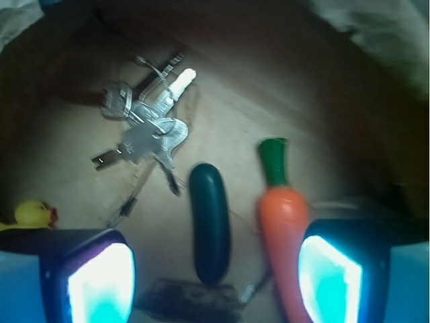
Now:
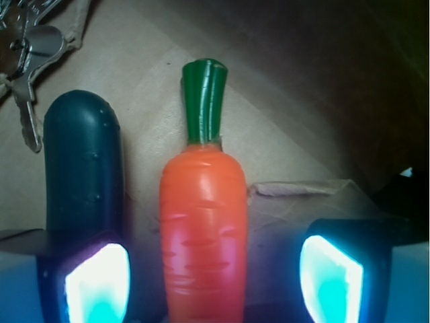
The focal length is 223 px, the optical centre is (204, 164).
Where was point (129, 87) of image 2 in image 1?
[226, 151]
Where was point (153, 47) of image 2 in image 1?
[236, 123]
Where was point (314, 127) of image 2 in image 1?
[341, 160]
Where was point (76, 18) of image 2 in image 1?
[188, 111]
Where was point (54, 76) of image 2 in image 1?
[181, 149]
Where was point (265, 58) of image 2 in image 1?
[306, 120]
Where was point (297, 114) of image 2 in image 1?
[329, 153]
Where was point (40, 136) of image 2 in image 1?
[180, 186]
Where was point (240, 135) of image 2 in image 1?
[295, 171]
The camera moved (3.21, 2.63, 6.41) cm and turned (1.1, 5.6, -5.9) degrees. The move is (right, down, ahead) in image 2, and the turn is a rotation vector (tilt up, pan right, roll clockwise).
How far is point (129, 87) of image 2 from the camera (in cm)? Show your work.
Match in image 1: (226, 151)
Lens distortion: small
Without the rotation = (226, 151) rotated by (-1.1, -5.6, 5.9) degrees = (205, 157)
Disparity in x = 205 - 129 = 76 px
Pixels from centre = 205 - 204 = 1 px
Depth = (focal length * move right - pixels from centre * move ahead) / disparity = (223 * 3.21 - 1 * 6.41) / 76 = (715.83 - 6.41) / 76 = 709.42 / 76 = 9.3 cm
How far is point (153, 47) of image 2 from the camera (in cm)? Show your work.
Match in image 1: (236, 123)
Lens distortion: small
Without the rotation = (236, 123) rotated by (-1.1, -5.6, 5.9) degrees = (218, 130)
Disparity in y = 130 - 47 = 83 px
Pixels from centre = 130 - 164 = -34 px
Depth = (focal length * move down - pixels from centre * move ahead) / disparity = (223 * 2.63 - (-34) * 6.41) / 83 = (586.49 - (-217.94)) / 83 = 804.43 / 83 = 9.7 cm
